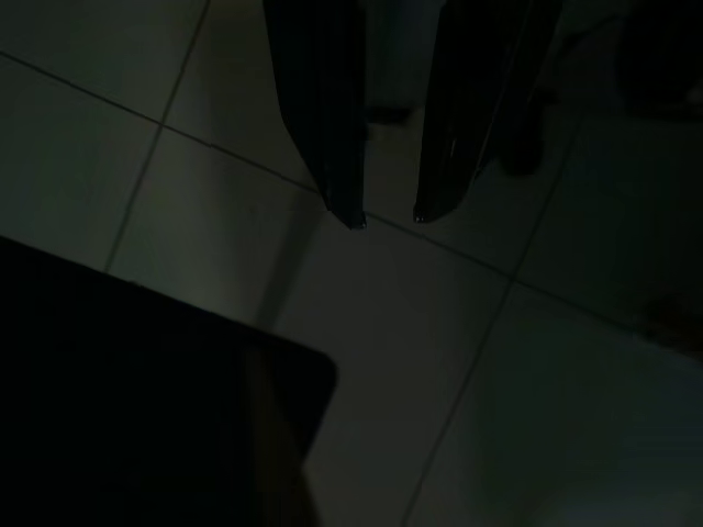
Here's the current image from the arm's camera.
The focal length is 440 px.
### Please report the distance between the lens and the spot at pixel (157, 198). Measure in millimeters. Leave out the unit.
643

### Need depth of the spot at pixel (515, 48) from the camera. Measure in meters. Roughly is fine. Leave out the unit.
0.07

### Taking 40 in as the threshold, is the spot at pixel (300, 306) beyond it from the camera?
no

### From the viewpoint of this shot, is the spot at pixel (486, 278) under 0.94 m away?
yes

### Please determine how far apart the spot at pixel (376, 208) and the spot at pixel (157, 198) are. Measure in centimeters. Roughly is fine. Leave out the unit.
33

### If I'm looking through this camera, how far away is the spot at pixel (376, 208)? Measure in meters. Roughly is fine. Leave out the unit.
0.67

